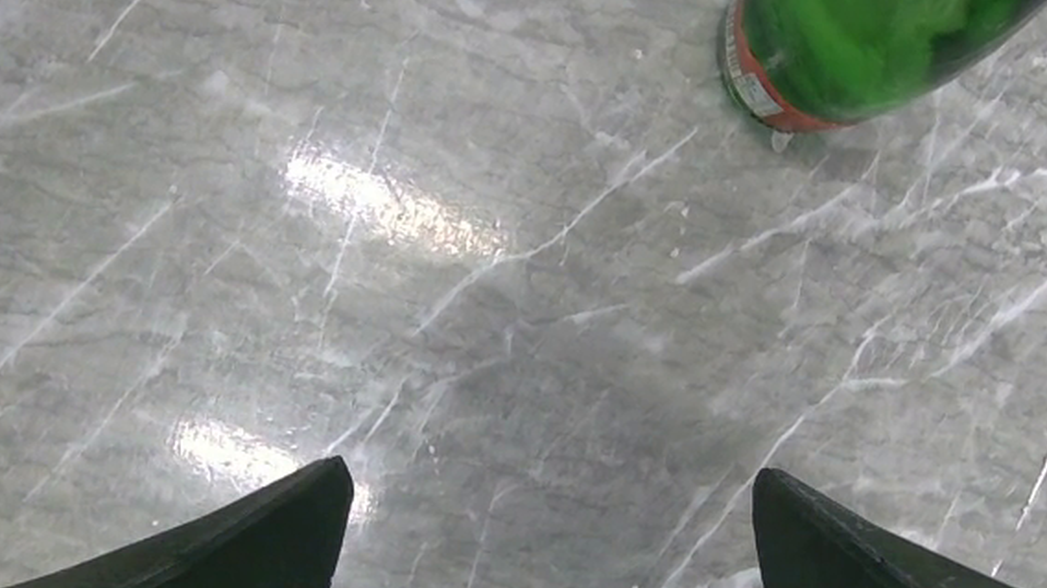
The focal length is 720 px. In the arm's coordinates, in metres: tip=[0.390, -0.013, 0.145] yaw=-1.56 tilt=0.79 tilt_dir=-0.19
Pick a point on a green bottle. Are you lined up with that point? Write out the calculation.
Green bottle: pixel (839, 35)
Going straight down, the gripper lands at: (496, 405)
Offset right in the image ≈ 0.089 m
Offset up in the image ≈ 0.114 m
Image right, in the arm's axes = (cos(yaw), sin(yaw)) = (cos(-1.56), sin(-1.56)) = (0.011, -1.000)
Image up, in the arm's axes = (-sin(yaw), cos(yaw)) = (1.000, 0.011)
Move = offset right · image right + offset up · image up = 0.089 · (0.011, -1.000) + 0.114 · (1.000, 0.011) = (0.115, -0.088) m
Target = tip + move = (0.390, -0.013) + (0.115, -0.088) = (0.505, -0.101) m
Distance to move = √(0.115² + (-0.088)²) = 0.145 m
Lined up (within 0.02 m)? 0.145 ≥ 0.02, so no
